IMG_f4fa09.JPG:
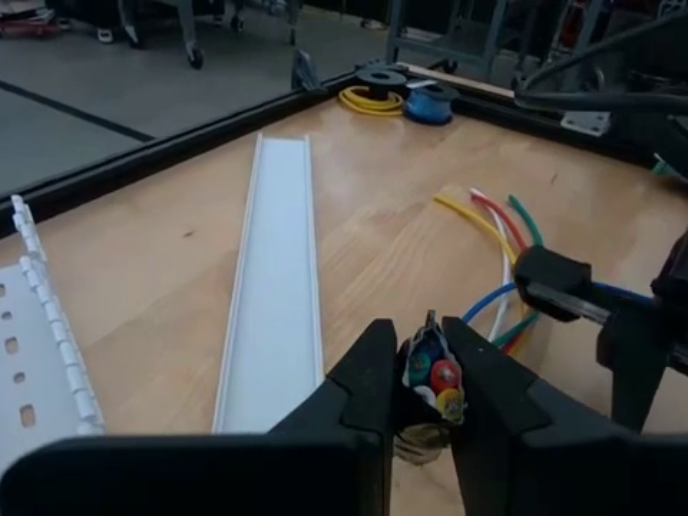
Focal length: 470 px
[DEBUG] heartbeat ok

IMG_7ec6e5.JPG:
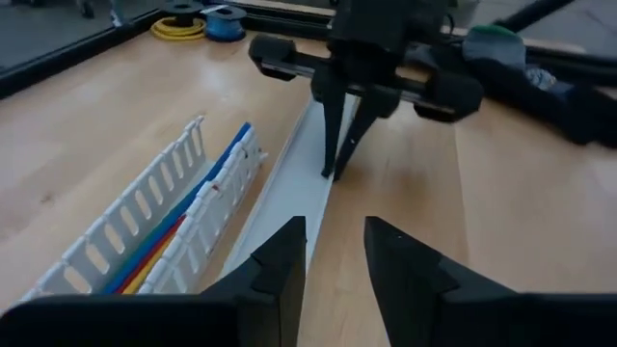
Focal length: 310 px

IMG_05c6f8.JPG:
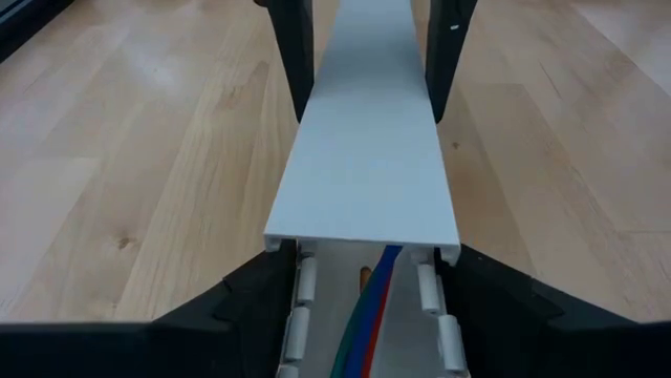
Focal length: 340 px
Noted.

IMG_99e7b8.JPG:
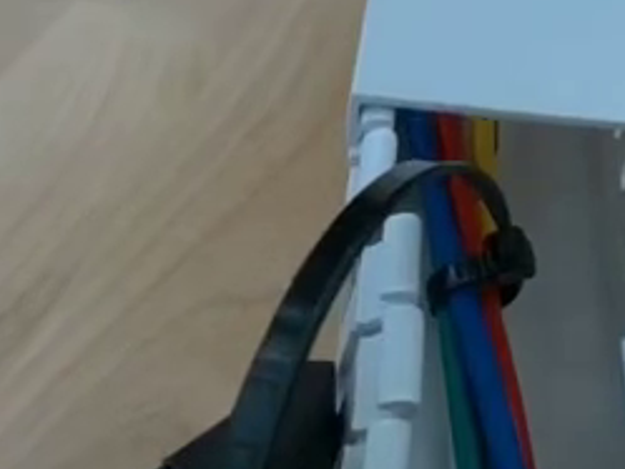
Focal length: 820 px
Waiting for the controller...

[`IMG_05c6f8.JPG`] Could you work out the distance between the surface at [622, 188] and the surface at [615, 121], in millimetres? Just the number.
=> 56
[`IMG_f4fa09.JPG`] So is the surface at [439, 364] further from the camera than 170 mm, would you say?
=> no
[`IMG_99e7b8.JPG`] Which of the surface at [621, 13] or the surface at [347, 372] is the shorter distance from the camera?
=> surface at [347, 372]
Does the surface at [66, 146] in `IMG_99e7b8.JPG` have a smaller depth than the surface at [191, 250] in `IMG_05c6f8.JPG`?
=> no
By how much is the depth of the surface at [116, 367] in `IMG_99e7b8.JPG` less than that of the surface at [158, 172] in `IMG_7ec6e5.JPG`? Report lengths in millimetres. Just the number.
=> 72
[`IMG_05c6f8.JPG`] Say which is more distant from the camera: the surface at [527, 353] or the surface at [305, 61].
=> surface at [305, 61]
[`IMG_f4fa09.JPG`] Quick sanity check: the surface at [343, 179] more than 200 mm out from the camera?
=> yes
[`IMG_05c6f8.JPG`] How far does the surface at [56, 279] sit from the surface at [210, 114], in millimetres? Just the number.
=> 116
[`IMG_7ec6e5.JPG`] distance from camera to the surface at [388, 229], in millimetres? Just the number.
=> 93
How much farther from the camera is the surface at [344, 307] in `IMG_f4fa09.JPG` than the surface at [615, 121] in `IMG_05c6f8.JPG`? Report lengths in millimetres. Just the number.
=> 91
